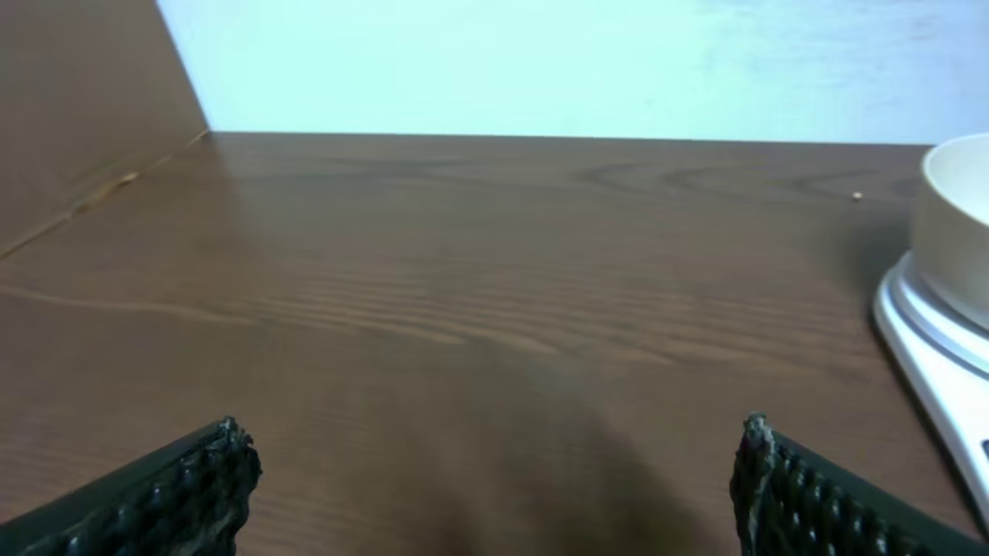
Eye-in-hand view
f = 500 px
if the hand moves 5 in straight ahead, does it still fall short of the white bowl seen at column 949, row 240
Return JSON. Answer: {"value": true}
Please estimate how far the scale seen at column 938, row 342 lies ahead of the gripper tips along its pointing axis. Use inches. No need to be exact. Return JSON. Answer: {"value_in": 6}
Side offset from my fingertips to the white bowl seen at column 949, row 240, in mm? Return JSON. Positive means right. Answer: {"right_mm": 230}
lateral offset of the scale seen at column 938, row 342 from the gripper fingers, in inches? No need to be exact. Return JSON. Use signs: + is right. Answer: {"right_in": 9}
